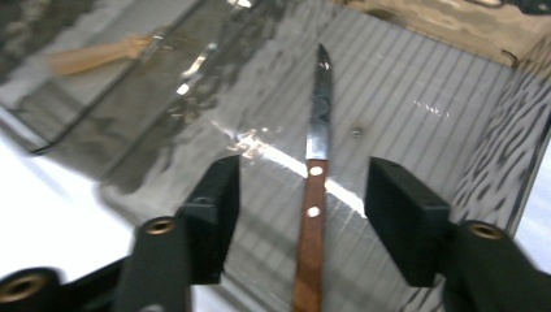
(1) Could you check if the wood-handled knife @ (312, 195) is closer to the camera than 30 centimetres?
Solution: Yes
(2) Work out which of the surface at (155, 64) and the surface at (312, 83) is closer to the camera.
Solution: The surface at (155, 64)
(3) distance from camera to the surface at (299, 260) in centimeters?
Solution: 17.4 centimetres
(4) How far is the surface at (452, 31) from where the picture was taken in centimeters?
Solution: 23.0 centimetres
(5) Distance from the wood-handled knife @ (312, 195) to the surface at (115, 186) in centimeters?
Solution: 14.4 centimetres
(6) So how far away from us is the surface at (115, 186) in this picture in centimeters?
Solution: 20.7 centimetres
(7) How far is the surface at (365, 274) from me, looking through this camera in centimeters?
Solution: 17.1 centimetres
